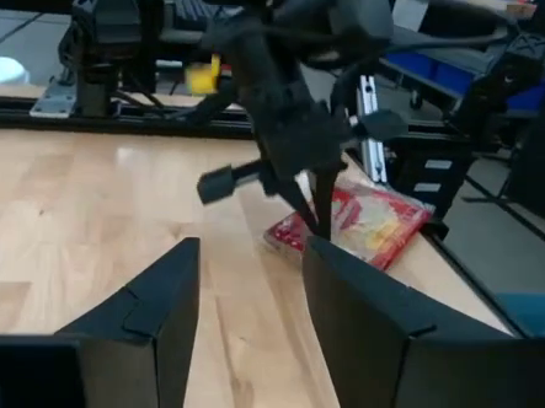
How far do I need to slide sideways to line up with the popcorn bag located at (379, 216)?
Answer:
right 15.6 centimeters
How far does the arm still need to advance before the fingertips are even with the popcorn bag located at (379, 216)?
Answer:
roughly 27.5 centimeters
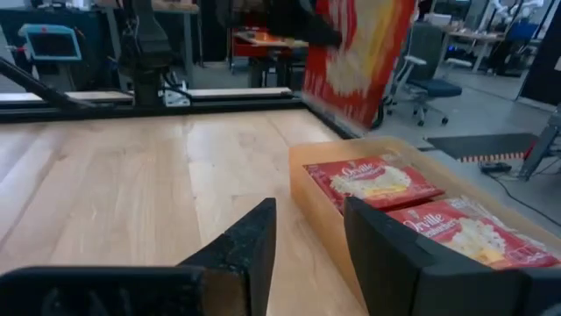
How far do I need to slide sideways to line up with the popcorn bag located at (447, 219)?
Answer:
right 16.2 centimeters
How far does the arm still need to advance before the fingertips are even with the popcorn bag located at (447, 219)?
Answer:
roughly 15.7 centimeters
